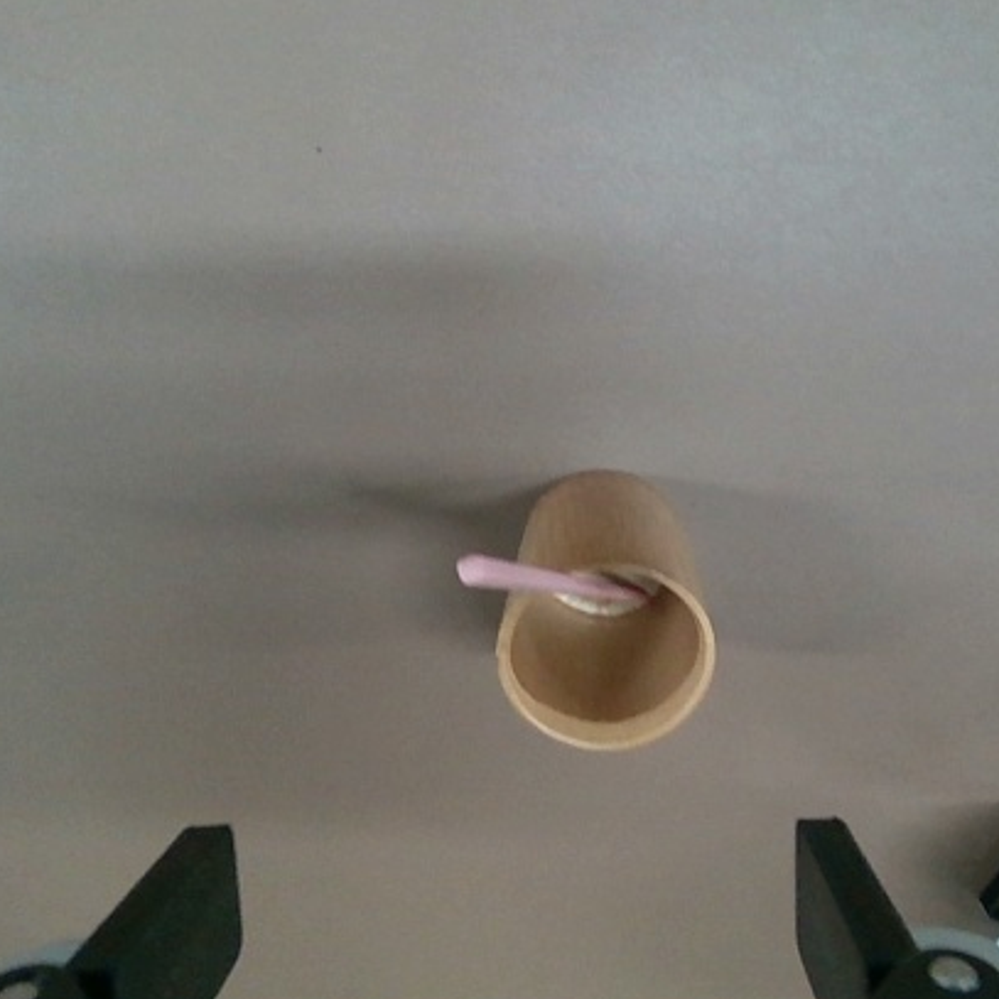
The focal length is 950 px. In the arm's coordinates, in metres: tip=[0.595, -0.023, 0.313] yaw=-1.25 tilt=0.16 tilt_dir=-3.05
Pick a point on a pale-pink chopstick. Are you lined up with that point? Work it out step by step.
Pale-pink chopstick: pixel (474, 570)
Going straight down, the gripper lands at: (577, 440)
Offset right in the picture ~ -0.027 m
Offset up in the picture ~ -0.001 m
Picture right, in the arm's axes = (cos(yaw), sin(yaw)) = (cos(-1.25), sin(-1.25)) = (0.315, -0.949)
Picture up, in the arm's axes = (-sin(yaw), cos(yaw)) = (0.949, 0.315)
Move = offset right * picture right + offset up * picture up = -0.027 * (0.315, -0.949) + (-0.001) * (0.949, 0.315) = (-0.009, 0.025) m
Target = tip + move = (0.595, -0.023) + (-0.009, 0.025) = (0.586, 0.002) m
Length of the move = sqrt((-0.009)**2 + 0.025**2) = 0.027 m
Lined up (within 0.02 m)? 0.027 >= 0.02, so no
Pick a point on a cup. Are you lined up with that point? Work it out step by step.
Cup: pixel (602, 676)
Going straight down, the gripper lands at: (577, 440)
Offset right in the picture ~ 0.012 m
Offset up in the picture ~ -0.090 m
Picture right, in the arm's axes = (cos(yaw), sin(yaw)) = (cos(-1.25), sin(-1.25)) = (0.315, -0.949)
Picture up, in the arm's axes = (-sin(yaw), cos(yaw)) = (0.949, 0.315)
Move = offset right * picture right + offset up * picture up = 0.012 * (0.315, -0.949) + (-0.090) * (0.949, 0.315) = (-0.082, -0.040) m
Target = tip + move = (0.595, -0.023) + (-0.082, -0.040) = (0.513, -0.063) m
Length of the move = sqrt((-0.082)**2 + (-0.040)**2) = 0.091 m
Lined up (within 0.02 m)? 0.091 >= 0.02, so no
